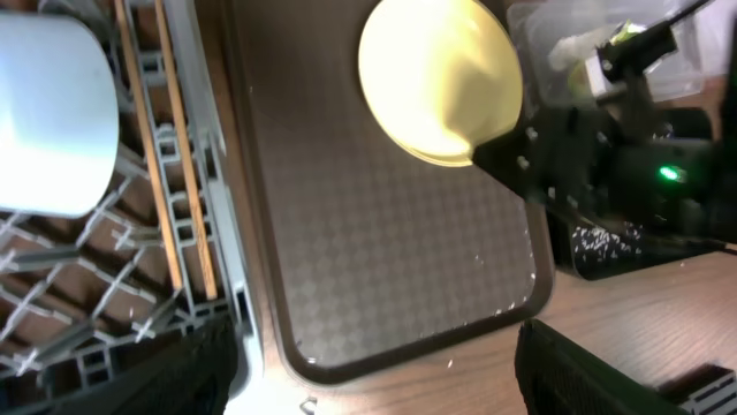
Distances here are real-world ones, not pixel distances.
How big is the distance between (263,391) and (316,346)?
0.184 ft

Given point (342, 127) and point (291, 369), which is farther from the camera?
point (342, 127)

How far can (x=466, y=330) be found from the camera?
38.1cm

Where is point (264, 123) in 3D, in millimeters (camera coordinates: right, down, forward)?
(-93, -73, 325)

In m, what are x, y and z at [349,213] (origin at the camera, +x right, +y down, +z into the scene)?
(-0.020, 0.005, 0.347)

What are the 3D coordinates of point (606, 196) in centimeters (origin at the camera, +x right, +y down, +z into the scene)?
(14.7, -0.7, 23.2)

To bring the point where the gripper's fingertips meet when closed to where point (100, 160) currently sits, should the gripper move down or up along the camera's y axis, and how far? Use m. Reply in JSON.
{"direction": "up", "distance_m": 0.059}

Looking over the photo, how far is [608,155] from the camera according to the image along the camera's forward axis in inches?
9.18

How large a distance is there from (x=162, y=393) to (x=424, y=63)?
1.226 ft

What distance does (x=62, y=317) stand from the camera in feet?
0.849

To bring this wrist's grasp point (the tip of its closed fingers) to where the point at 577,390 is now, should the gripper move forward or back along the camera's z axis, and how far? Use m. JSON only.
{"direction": "back", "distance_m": 0.027}

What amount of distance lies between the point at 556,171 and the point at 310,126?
20.8 centimetres

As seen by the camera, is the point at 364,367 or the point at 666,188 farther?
the point at 364,367

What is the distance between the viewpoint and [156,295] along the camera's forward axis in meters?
0.280

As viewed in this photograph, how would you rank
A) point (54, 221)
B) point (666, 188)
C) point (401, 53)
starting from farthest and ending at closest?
point (401, 53) → point (54, 221) → point (666, 188)

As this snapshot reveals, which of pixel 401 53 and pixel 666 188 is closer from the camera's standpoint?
pixel 666 188

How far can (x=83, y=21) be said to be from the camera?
0.901 ft

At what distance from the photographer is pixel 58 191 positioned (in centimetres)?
19.9

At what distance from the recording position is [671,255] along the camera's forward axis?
0.486 meters

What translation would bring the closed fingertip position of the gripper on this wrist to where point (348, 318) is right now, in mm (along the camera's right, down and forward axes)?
(-20, 67, 244)

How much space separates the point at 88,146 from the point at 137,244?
103 millimetres

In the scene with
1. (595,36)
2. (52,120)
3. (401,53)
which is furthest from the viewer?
(595,36)

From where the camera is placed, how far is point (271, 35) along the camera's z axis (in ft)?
1.091

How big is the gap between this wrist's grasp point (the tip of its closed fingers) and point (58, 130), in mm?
193

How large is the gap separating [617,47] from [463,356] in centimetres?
30.2

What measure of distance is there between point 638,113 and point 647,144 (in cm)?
3.6

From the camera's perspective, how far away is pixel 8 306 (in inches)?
10.03
